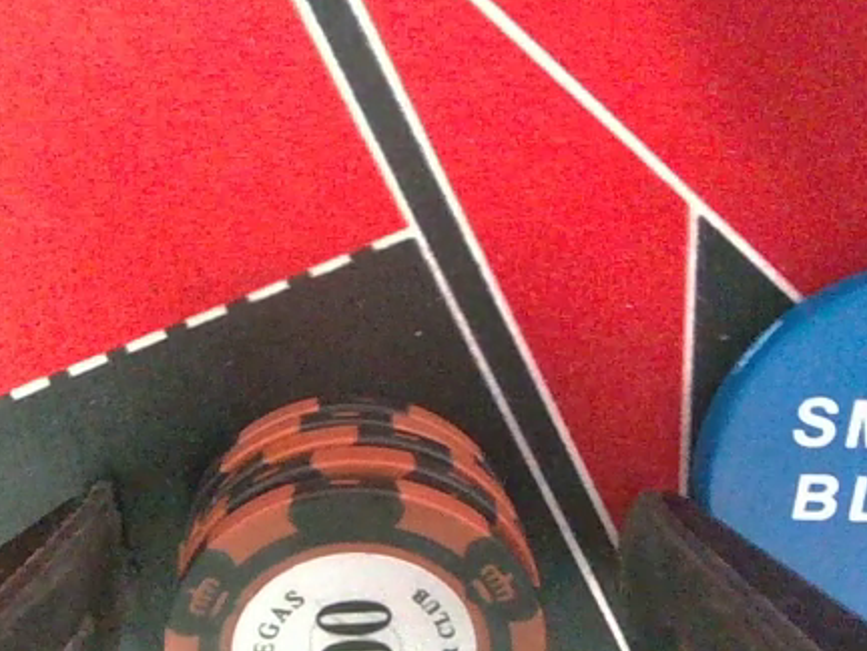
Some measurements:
Work out how far the gripper fingertips are from the blue disc. In cm, please.
Around 5.6 cm.
